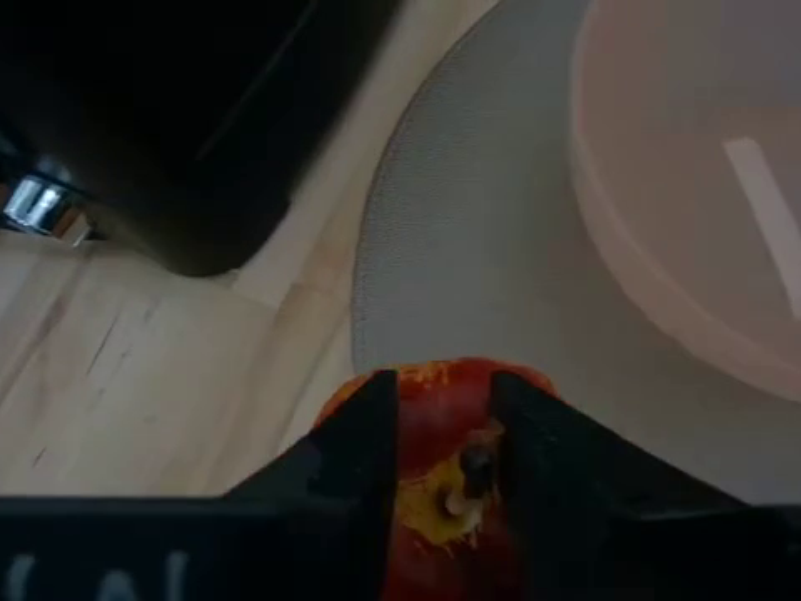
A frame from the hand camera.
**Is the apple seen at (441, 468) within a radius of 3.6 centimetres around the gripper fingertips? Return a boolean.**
True

